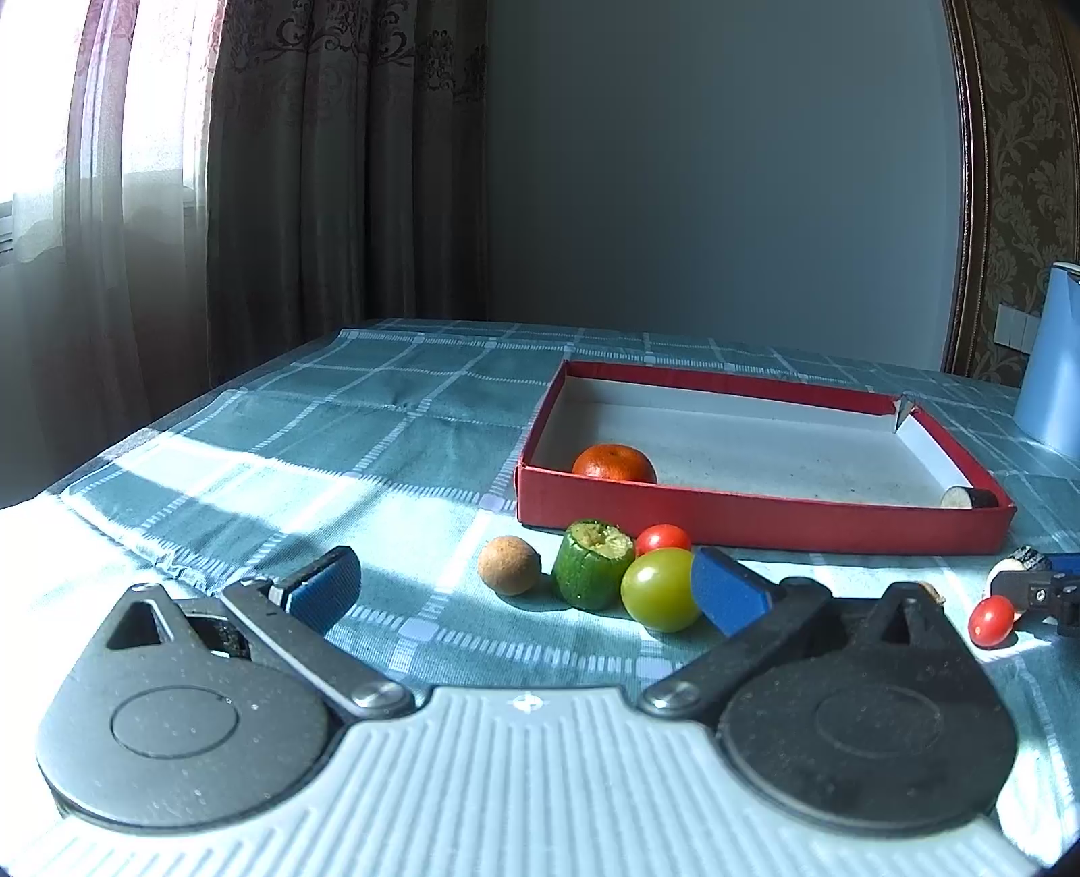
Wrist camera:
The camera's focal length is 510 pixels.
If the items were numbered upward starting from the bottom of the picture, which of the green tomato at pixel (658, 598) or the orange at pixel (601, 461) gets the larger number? the orange
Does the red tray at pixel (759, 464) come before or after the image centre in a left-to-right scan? after
